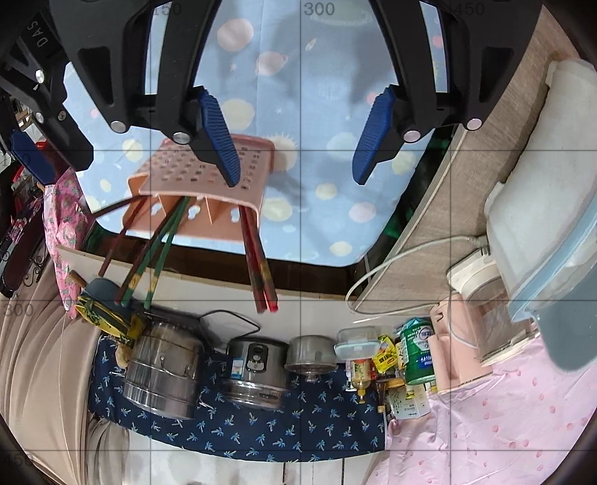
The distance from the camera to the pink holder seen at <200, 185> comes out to 21.1 cm.
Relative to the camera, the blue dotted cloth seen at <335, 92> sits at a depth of 25.0 cm.
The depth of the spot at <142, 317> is 67.3 cm.
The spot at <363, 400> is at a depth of 74.0 cm.
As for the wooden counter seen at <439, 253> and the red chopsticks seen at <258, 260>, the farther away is the wooden counter.
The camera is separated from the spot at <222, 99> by 25.6 cm.
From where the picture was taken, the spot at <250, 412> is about 78.3 cm away.
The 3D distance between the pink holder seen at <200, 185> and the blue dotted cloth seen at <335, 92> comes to 20.5 cm.
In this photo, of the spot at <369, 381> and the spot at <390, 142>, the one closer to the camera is the spot at <390, 142>.
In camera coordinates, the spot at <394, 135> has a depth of 7.4 cm.
